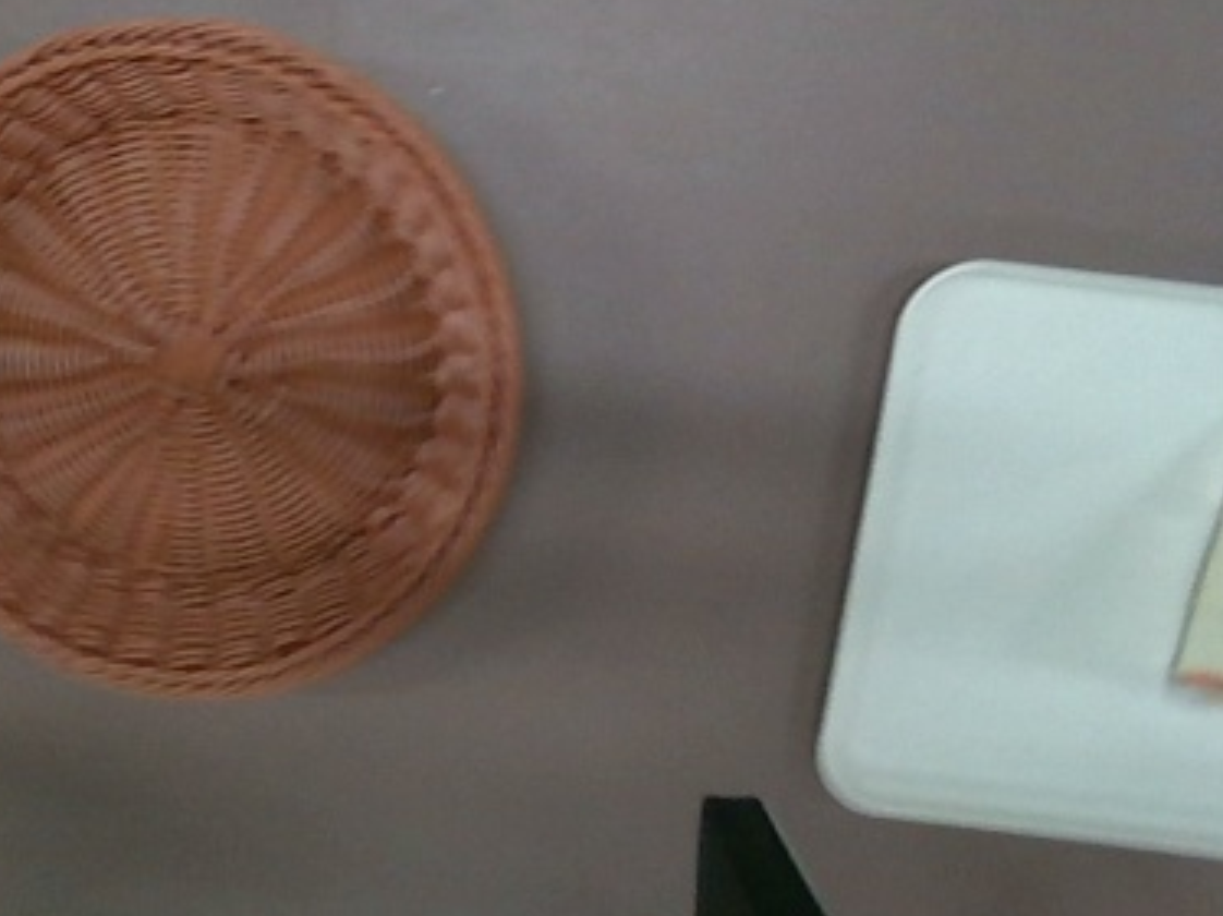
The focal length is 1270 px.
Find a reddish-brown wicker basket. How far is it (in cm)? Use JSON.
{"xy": [184, 361], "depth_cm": 58.3}
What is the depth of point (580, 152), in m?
0.564
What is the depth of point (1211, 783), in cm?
59.9
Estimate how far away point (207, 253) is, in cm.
57.3
